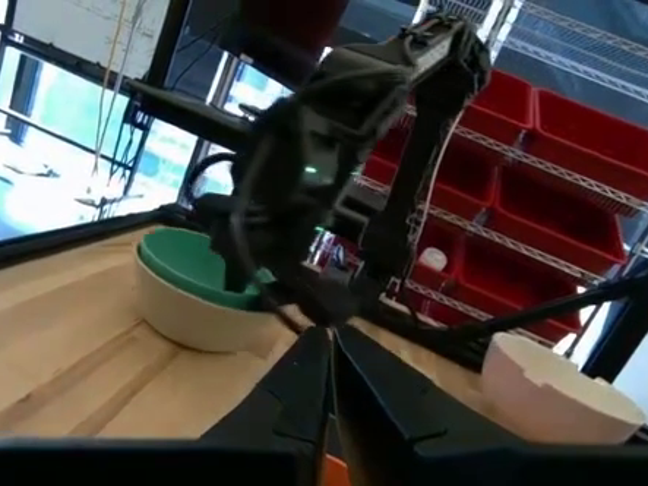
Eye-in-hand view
What is the remaining forward travel for the fingers to reach the green bowl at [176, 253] (mm)?
397
In the left-right direction, how far is the green bowl from the fingers (mm)?
left 121
